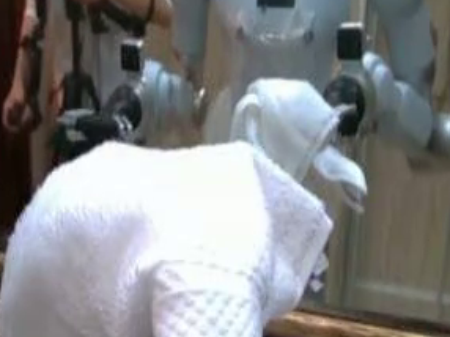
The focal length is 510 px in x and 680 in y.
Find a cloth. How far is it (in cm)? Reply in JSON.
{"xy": [162, 263], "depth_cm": 17.9}
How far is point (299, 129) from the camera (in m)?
0.542
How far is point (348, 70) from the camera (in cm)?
74.8
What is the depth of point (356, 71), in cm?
75.0
